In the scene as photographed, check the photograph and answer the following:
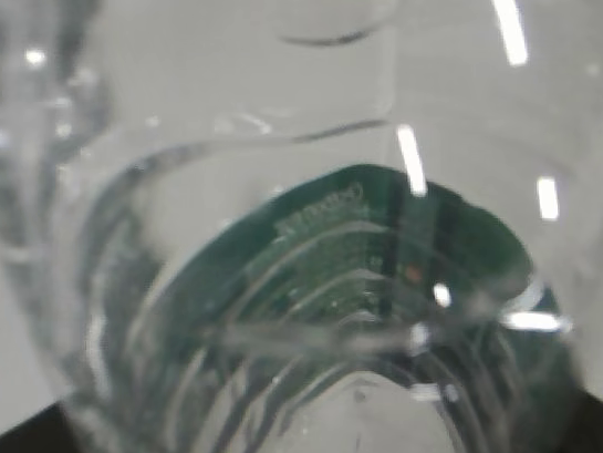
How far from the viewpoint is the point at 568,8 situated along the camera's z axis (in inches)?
13.24

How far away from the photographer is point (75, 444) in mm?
71

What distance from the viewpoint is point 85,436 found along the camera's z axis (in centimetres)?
7.3

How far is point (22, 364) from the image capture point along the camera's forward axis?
0.336 m

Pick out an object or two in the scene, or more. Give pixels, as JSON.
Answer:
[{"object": "dark green label", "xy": [343, 260]}]

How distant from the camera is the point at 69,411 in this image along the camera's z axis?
0.081 meters
